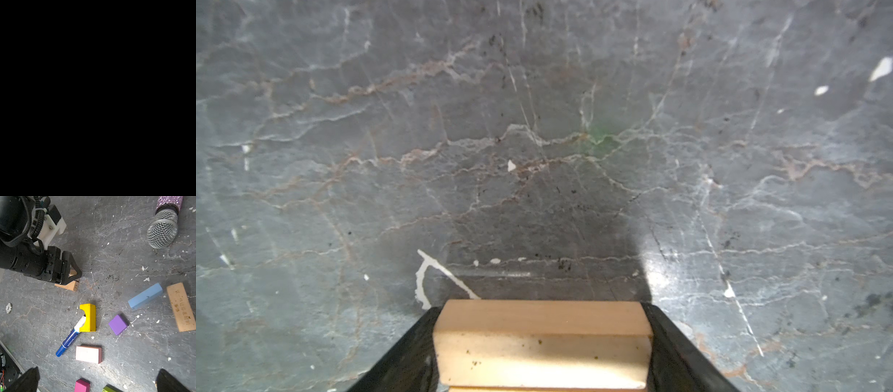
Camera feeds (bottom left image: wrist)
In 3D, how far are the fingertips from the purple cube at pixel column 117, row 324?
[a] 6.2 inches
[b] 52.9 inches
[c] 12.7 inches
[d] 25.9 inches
[a]

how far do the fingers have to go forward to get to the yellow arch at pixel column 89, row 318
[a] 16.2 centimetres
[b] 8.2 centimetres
[a]

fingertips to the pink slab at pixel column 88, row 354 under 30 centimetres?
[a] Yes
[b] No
[a]

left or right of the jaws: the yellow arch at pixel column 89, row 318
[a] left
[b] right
[a]

